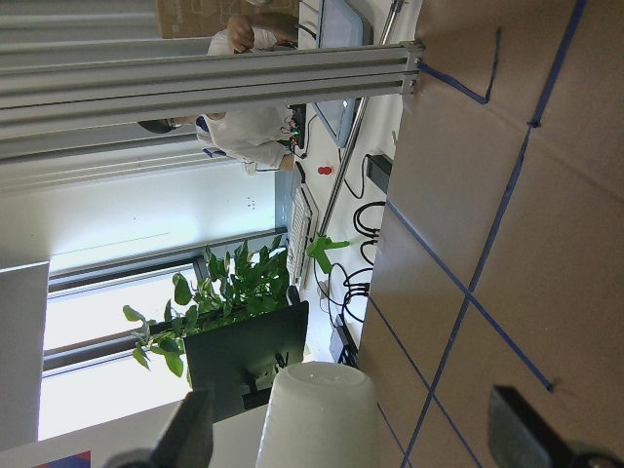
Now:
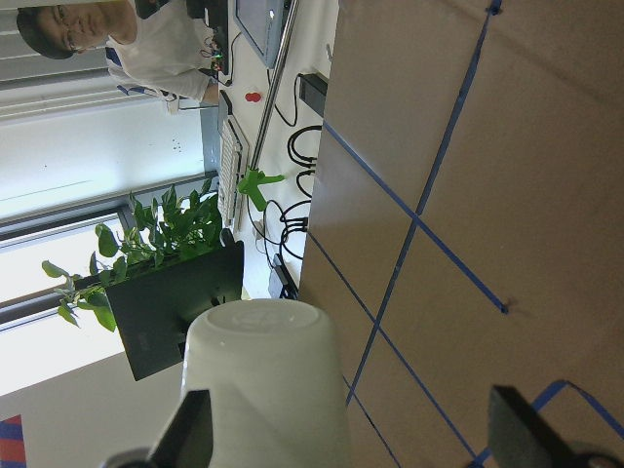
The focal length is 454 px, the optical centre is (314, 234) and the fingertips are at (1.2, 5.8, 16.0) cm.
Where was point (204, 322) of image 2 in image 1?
[286, 376]
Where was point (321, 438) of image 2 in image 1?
out of view
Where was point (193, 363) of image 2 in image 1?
[275, 411]
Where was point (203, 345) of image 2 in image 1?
[284, 396]
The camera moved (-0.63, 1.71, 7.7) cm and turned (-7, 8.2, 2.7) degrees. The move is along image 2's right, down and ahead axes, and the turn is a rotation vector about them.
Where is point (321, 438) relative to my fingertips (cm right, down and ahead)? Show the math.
Match in image 1: out of view, so can't triangulate
Depth by eye ≈ 18.1 cm
Right of the camera = (x − centre x) × depth ÷ focal length = (321 − 314) × 18.1 ÷ 454 = 0.3 cm
Down from the camera = (y − centre y) × depth ÷ focal length = (438 − 234) × 18.1 ÷ 454 = 8.1 cm
Offset = (right, down, depth) − fingertips = (0.3, 8.1, 18.1) − (1.2, 5.8, 16.0) = (-0.9, 2.3, 2.1) cm
Between the fingers? no
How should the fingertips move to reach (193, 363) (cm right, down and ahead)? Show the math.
Match in image 1: (275, 411)
Lens distortion: small
With the camera's turn undone = (275, 411) rotated by (7, -8.2, -2.7) degrees = (218, 356)
Disparity in x = 218 − 193 = 25 px
Pixels from centre = 218 − 314 = -96 px
Depth = (focal length × move right − pixels from centre × move ahead) ÷ disparity = (454 × (-0.63) − (-96) × 7.7) ÷ 25 = (-286.02 − (-739.2)) ÷ 25 = 453.18 ÷ 25 = 18.1 cm
Right of the camera = (x − centre x) × depth ÷ focal length = (193 − 314) × 18.1 ÷ 454 = -4.8 cm
Down from the camera = (y − centre y) × depth ÷ focal length = (363 − 234) × 18.1 ÷ 454 = 5.1 cm
Offset = (right, down, depth) − fingertips = (-4.8, 5.1, 18.1) − (1.2, 5.8, 16.0) = (-6.0, -0.7, 2.1) cm
Between the fingers? no
